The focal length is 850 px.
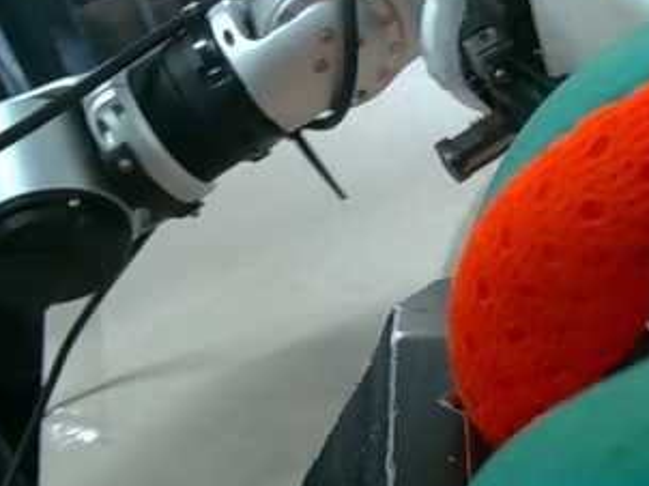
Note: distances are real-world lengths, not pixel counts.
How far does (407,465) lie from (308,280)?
40.1cm

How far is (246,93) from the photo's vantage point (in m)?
0.331

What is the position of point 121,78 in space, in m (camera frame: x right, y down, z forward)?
(-0.081, -0.066, 0.348)

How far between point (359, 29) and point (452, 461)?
0.280 m

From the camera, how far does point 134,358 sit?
454 mm

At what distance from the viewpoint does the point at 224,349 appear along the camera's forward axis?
0.439m

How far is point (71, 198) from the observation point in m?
0.333

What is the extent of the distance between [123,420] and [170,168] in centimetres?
13.8

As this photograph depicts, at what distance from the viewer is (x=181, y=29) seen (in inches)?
13.52

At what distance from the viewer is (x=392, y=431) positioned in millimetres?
65

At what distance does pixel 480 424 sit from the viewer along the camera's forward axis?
0.210 ft

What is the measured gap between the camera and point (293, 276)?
0.471 m

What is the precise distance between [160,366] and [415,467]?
15.52 inches

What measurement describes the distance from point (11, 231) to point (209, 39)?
0.103 metres

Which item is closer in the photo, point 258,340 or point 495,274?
point 495,274

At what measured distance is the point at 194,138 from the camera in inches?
13.41

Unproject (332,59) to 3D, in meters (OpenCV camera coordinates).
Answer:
(0.003, -0.072, 0.329)

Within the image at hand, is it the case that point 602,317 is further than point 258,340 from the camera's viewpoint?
No

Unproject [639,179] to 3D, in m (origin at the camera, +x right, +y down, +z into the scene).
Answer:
(0.020, -0.004, 0.053)
